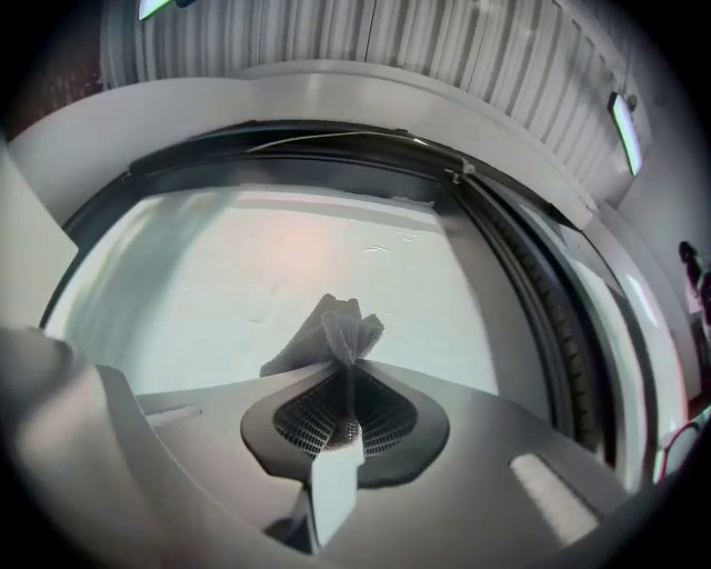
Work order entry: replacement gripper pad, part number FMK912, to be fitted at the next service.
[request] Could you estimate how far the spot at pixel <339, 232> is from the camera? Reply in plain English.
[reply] I'd say 9.0in.
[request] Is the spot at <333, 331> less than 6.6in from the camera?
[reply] Yes
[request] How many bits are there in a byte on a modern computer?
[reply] Eight bits
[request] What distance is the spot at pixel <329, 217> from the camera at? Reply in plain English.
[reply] Roughly 9.8in.
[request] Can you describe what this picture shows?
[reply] A fisheye view from a gripper-mounted camera shows grey gripper parts in front of a bright white surface with a dark border, with ridged panelling and lights above.
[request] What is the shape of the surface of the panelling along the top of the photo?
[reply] It is corrugated, with a row of parallel ridges.
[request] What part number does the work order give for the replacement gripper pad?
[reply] The part number given is FMK912.
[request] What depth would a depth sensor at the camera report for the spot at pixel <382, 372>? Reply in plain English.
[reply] Its depth is about 3.4in.
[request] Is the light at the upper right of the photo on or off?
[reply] Switched on
